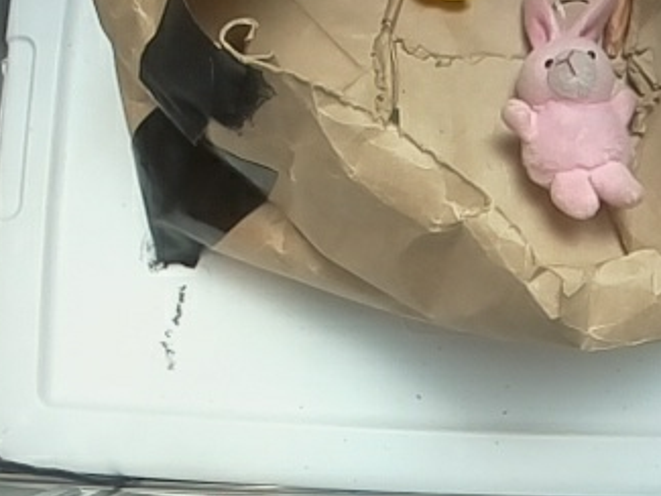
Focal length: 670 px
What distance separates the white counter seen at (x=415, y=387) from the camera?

approx. 10.8 inches

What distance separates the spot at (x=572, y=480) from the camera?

approx. 10.3 inches

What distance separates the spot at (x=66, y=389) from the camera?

approx. 11.2 inches

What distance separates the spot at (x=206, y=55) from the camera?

approx. 7.8 inches

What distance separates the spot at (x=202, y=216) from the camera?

approx. 10.0 inches

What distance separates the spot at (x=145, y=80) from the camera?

approx. 8.4 inches

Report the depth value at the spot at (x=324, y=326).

approx. 11.0 inches

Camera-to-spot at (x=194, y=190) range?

approx. 9.7 inches

